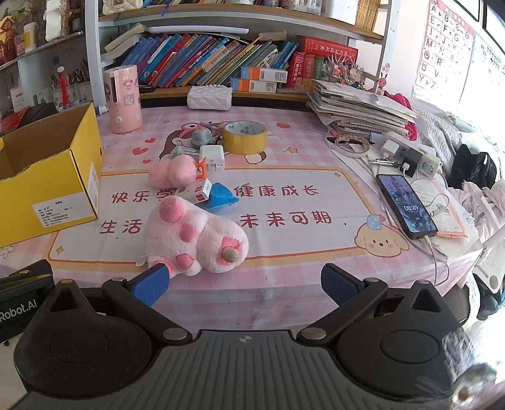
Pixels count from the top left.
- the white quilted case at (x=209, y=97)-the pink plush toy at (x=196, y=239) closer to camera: the pink plush toy
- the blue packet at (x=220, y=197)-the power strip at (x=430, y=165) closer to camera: the blue packet
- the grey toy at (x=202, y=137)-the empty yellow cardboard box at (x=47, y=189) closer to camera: the empty yellow cardboard box
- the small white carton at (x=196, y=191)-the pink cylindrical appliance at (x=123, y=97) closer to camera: the small white carton
